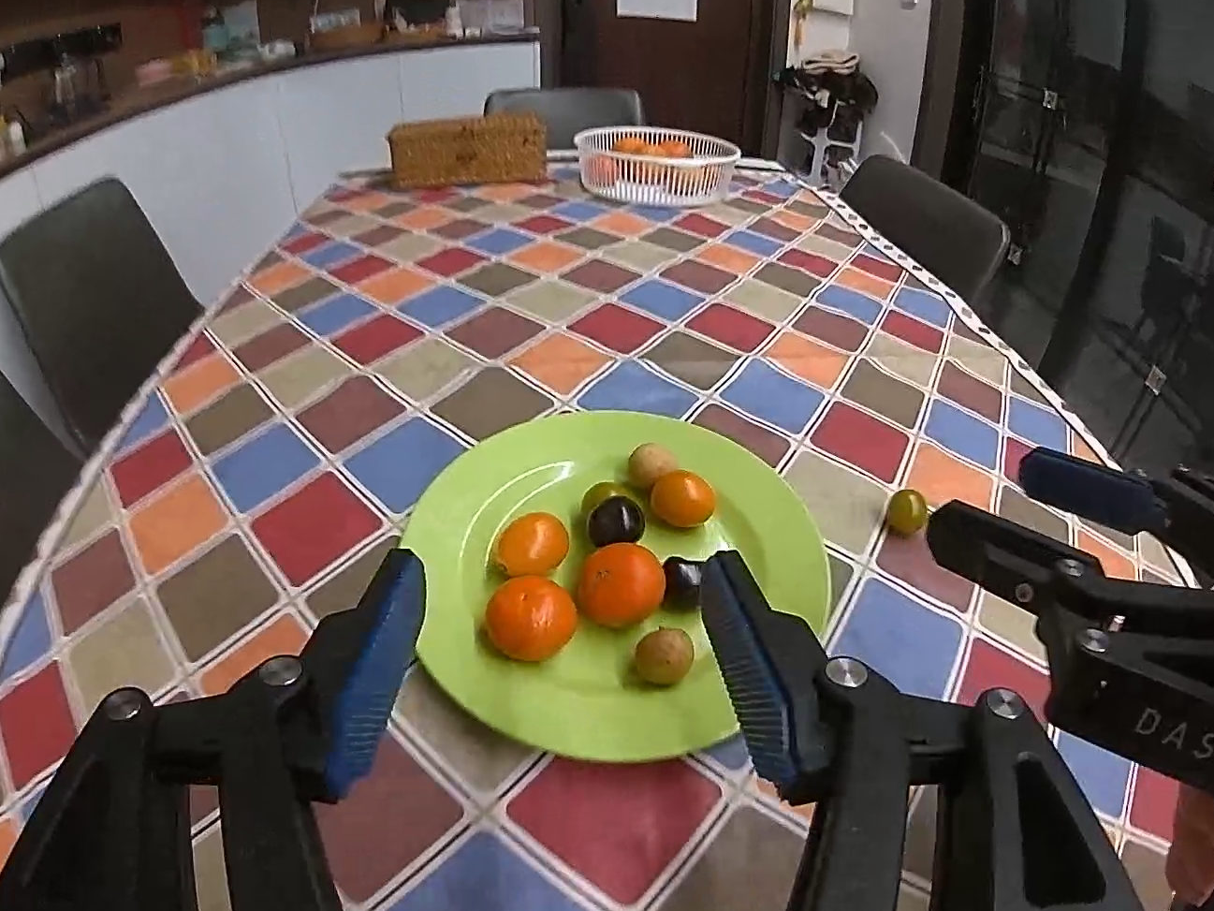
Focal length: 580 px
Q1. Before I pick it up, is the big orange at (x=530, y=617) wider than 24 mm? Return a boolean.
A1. true

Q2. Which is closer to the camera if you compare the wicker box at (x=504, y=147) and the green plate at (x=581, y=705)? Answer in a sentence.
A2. Comparing the wicker box at (x=504, y=147) and the green plate at (x=581, y=705), the smaller distance from the camera belongs to the green plate.

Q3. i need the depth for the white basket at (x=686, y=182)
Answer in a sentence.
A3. The distance between the lens and the white basket at (x=686, y=182) is 79.9 cm.

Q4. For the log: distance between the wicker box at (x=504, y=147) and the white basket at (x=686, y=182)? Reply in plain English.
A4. Straight-line distance, the wicker box at (x=504, y=147) to the white basket at (x=686, y=182): 29.2 cm.

